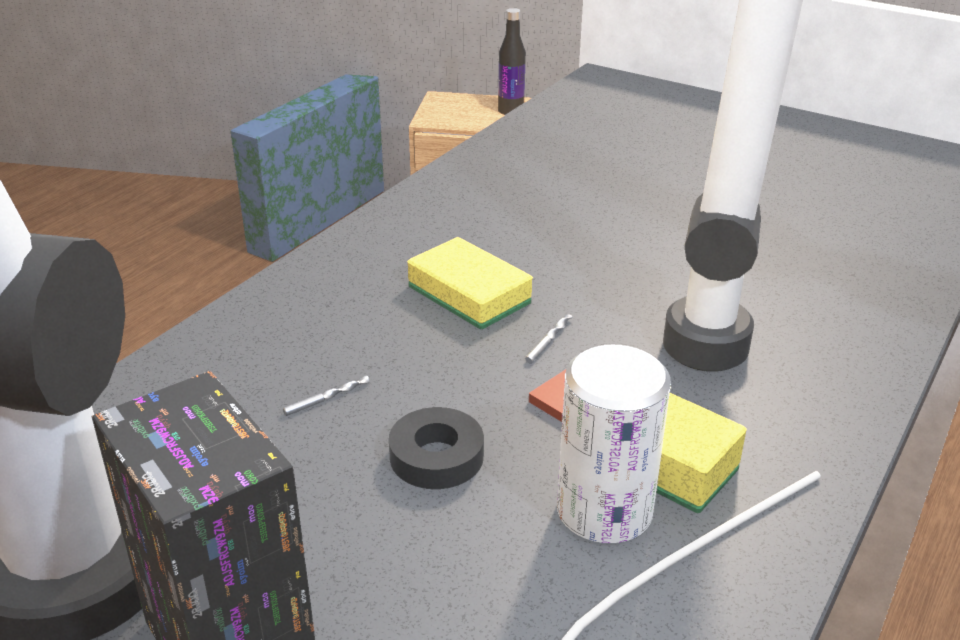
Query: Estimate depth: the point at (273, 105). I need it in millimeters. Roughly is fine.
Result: About 3046 millimetres.
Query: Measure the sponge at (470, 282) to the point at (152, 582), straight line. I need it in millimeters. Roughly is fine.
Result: About 425 millimetres.
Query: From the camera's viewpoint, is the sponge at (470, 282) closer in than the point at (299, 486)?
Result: No.
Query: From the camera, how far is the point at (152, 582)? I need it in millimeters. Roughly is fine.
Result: About 561 millimetres.
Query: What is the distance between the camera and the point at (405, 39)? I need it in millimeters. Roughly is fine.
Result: About 2870 millimetres.
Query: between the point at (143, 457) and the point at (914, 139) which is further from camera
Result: The point at (914, 139).
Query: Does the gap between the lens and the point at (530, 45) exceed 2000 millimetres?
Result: Yes.
